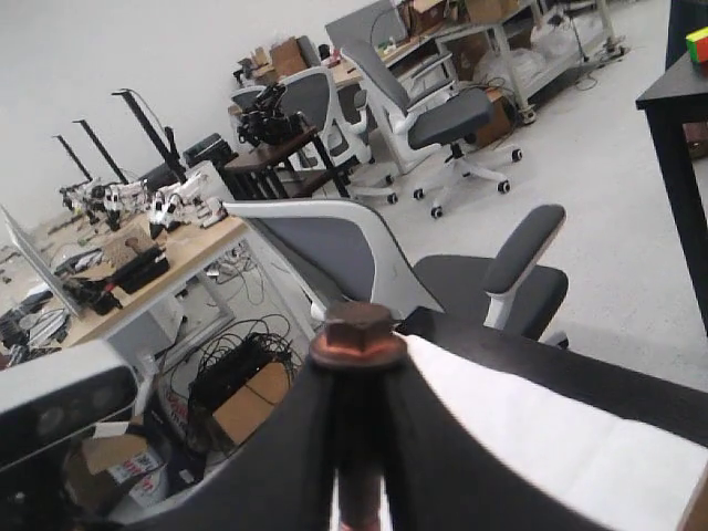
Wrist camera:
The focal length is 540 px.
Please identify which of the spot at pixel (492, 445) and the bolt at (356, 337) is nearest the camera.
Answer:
The bolt at (356, 337).
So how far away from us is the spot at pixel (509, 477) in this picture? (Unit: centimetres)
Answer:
7.1 centimetres.
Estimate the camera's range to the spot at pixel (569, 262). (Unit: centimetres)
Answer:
206.6 centimetres.
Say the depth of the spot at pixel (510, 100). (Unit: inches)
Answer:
131.8 inches.
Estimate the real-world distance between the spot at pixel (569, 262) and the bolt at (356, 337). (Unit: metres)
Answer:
2.124 metres.
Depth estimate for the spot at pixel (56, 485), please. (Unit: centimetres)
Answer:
20.5 centimetres.
